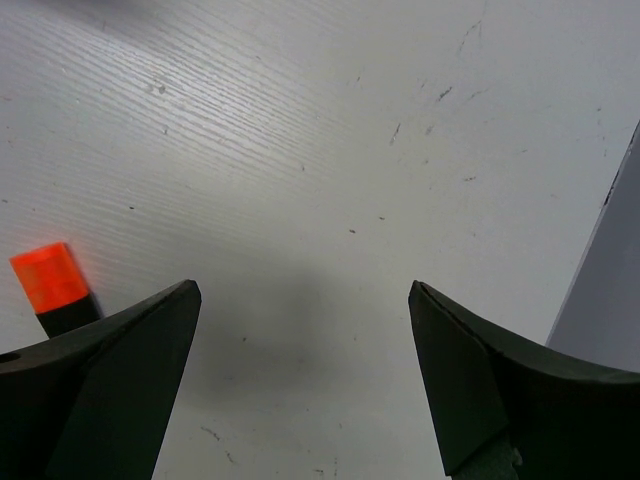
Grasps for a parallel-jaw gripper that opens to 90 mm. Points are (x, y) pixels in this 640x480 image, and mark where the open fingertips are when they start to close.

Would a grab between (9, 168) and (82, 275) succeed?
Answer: No

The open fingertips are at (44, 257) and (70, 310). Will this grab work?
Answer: No

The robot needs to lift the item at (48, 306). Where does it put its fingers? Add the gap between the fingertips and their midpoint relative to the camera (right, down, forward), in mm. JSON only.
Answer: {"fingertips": [[10, 302], [103, 267]], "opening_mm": 50, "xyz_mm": [-145, 21, 215]}

